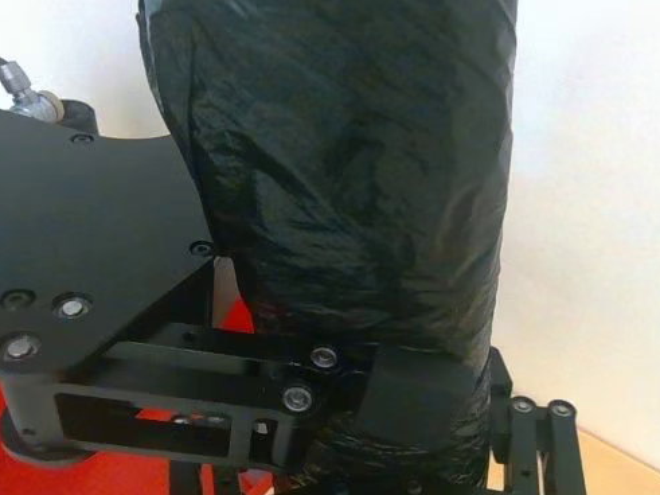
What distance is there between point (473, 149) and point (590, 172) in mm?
172

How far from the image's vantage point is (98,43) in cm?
41.3

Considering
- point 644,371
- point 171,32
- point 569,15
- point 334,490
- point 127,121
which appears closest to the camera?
point 171,32

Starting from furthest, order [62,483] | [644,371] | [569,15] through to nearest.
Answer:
[62,483] → [644,371] → [569,15]

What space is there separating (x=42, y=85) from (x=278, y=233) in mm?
498

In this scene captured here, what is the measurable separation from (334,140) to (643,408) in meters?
0.257

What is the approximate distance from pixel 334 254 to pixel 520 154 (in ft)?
0.600

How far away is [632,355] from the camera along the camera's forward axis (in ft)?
0.824

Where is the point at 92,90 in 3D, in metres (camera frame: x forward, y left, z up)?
(0.444, 0.196, 0.129)

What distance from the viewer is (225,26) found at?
7.7 centimetres

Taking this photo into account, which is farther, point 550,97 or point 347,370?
point 550,97

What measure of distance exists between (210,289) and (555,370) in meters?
0.238

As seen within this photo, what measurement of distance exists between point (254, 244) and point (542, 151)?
184 mm

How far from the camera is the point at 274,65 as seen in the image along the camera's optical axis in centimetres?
7.7

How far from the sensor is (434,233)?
0.292 feet

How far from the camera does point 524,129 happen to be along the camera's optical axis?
0.783 ft

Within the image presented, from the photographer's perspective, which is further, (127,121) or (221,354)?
(127,121)

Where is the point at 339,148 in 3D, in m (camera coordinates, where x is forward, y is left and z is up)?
(0.082, -0.001, 0.015)

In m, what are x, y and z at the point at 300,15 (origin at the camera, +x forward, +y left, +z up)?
(0.072, 0.004, 0.031)

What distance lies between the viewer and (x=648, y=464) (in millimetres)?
262

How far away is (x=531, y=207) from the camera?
25.3cm

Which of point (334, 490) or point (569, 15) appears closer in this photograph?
point (334, 490)

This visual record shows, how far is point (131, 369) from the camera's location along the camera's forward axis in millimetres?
88
